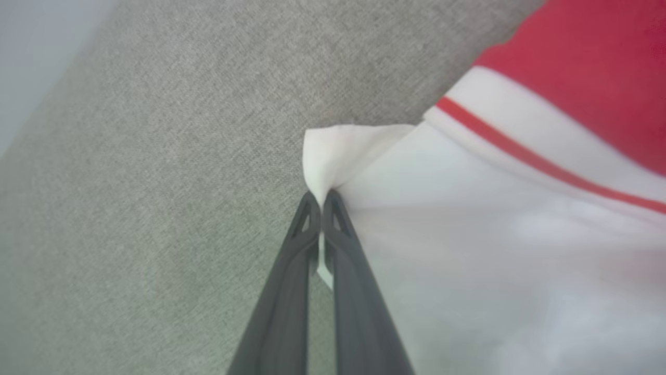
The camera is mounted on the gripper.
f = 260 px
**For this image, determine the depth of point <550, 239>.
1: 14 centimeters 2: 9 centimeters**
2

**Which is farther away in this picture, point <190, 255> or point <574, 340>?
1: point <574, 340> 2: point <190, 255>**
2

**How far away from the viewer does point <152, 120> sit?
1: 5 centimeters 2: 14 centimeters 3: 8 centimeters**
2

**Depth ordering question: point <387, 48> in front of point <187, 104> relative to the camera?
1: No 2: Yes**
2

